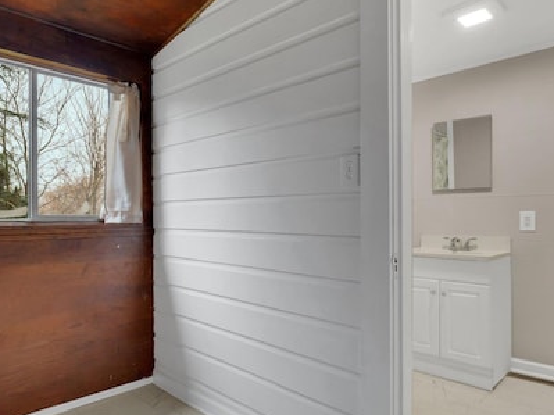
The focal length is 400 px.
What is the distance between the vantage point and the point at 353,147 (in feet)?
5.38

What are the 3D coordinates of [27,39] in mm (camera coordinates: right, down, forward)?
(-1408, -944, 2240)

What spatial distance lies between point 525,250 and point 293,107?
2.14m

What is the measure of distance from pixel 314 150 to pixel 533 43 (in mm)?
2080

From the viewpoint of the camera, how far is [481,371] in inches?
102

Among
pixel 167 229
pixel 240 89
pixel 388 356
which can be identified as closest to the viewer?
pixel 388 356

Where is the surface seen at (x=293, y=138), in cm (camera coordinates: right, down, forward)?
(8, -32, 185)

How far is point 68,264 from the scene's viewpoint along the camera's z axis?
2.37 metres

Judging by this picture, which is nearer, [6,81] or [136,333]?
[6,81]

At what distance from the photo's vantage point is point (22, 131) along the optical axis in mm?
2301

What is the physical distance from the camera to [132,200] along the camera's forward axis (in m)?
2.59

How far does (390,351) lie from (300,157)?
905 mm

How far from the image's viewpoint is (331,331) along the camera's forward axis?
1.70 metres

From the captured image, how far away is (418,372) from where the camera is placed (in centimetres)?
285

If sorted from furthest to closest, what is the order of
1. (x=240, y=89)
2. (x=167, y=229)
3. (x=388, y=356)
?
1. (x=167, y=229)
2. (x=240, y=89)
3. (x=388, y=356)

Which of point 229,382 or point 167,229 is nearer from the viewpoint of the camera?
point 229,382

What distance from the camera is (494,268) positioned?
8.68 ft

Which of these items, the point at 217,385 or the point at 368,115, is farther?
the point at 217,385

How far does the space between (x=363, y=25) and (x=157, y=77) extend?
163cm

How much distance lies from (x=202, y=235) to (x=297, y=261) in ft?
2.49

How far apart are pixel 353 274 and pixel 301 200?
412 mm

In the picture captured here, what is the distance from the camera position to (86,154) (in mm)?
2556

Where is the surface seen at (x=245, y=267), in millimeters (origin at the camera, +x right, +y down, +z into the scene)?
(-170, 318, 2088)
